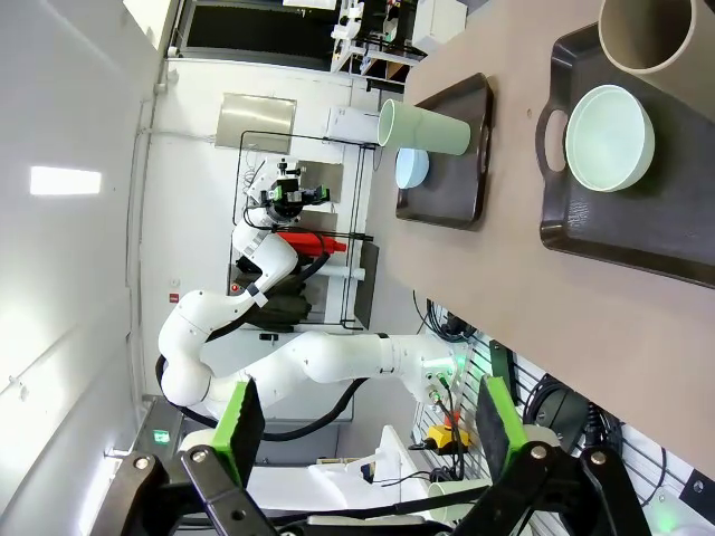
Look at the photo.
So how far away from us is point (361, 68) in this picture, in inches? 127.4 in
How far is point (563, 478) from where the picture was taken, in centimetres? 8.5 cm
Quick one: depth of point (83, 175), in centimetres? 252.1 cm
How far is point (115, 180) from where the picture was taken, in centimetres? 317.1 cm
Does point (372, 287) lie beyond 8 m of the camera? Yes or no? no
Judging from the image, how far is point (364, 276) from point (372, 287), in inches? 11.8 in
